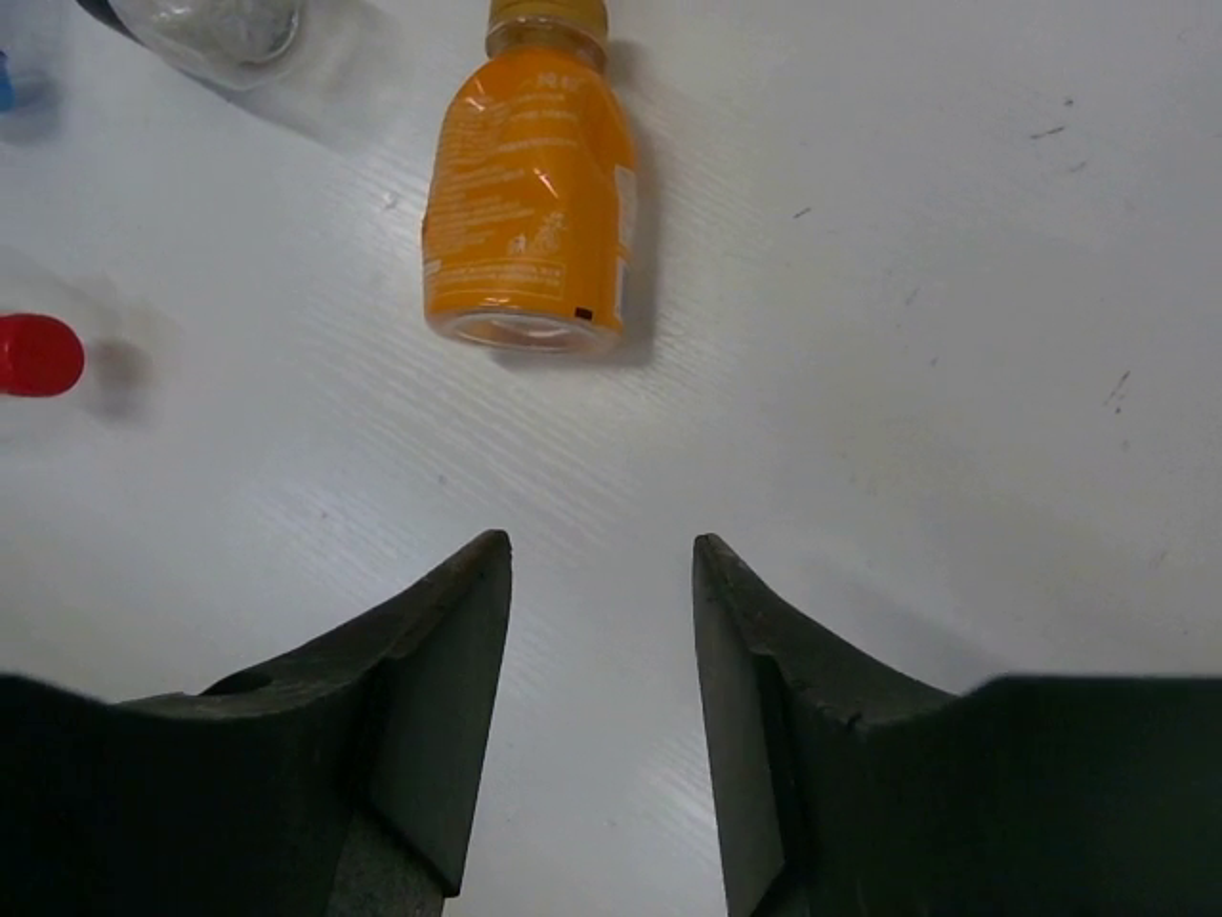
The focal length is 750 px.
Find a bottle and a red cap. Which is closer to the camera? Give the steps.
Bottle: at (531, 199), depth ~ 21.7 cm
Red cap: at (41, 348), depth ~ 27.6 cm
Depths: 21.7 < 27.6
Closer: bottle
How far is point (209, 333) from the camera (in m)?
0.301
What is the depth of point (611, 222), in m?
0.229
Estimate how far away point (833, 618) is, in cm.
25.5
